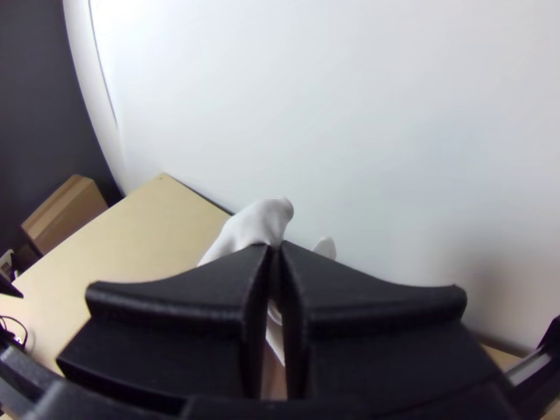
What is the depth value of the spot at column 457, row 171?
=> 28.1 centimeters
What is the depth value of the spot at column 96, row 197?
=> 127.7 centimeters
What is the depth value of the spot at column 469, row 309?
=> 38.9 centimeters
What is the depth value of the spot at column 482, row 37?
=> 17.0 centimeters
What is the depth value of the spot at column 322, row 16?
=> 26.3 centimeters
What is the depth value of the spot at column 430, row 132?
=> 27.7 centimeters
